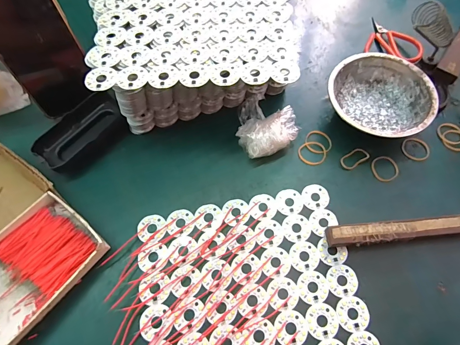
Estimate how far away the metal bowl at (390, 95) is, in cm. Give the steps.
Endpoints: (327, 93), (438, 94)
True span ≈ 14.0 cm
Span in pixels = √((438 - 327)² + (94 - 93)²) = 111 px
Focal length ≈ 290 px
Distance = focal length × true span / span in pixels = 290 × 14.0 / 111 = 36.6 cm
